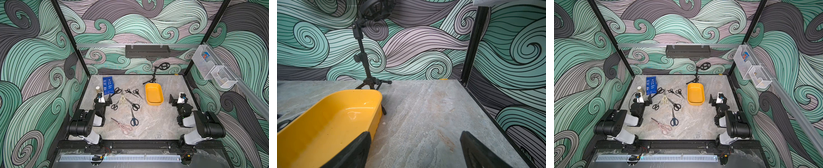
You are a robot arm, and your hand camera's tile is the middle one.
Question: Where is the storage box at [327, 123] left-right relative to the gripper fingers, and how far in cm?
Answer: 23.1 centimetres left

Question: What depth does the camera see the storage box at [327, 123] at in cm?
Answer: 25.2 centimetres

